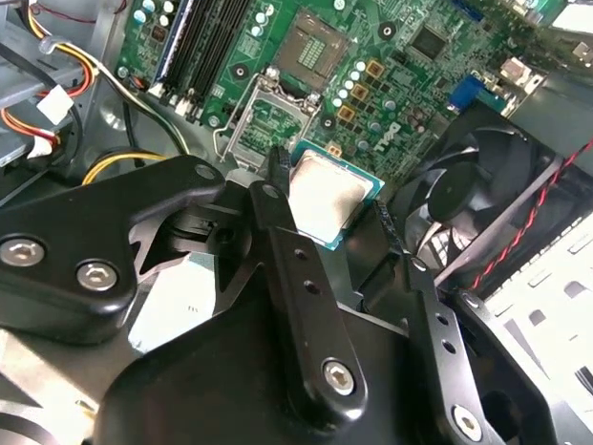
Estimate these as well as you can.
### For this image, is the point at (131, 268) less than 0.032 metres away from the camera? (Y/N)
N

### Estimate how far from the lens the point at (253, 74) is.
0.272 metres

